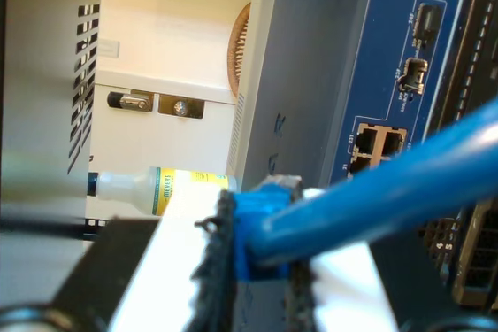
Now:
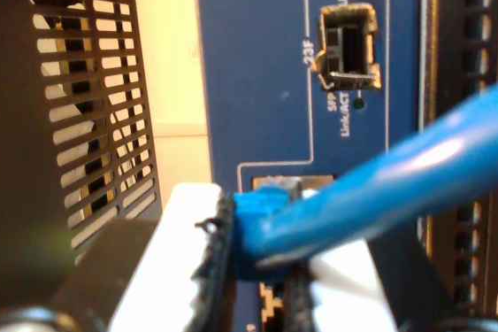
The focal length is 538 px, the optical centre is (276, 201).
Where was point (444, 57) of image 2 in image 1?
[453, 88]
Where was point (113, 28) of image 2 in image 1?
out of view
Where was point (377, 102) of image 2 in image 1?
[417, 99]
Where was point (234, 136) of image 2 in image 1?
[357, 103]
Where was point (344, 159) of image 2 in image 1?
[399, 121]
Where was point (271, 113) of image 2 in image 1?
[375, 96]
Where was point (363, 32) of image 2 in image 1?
[420, 70]
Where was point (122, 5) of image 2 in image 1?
out of view
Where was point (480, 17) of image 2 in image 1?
[468, 76]
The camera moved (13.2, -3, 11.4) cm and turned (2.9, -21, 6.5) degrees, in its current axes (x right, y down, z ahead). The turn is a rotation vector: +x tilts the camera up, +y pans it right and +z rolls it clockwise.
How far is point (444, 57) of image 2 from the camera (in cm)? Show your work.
Match in image 1: (453, 88)
Lens distortion: small
Without the rotation = (453, 88) rotated by (-2.9, 21, -6.5) degrees = (693, 59)
Shift in x = 693 - 444 = 249 px
Pixels from centre = 693 - 276 = 417 px
Depth = (focal length * move right - pixels from centre * move ahead) / shift = (538 * 13.2 - 417 * 11.4) / 249 = (7101.6 - 4753.8) / 249 = 2347.8 / 249 = 9.4 cm
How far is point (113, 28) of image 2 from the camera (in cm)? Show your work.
Match in image 1: out of view, so can't triangulate
Depth by eye ≈ 44.0 cm
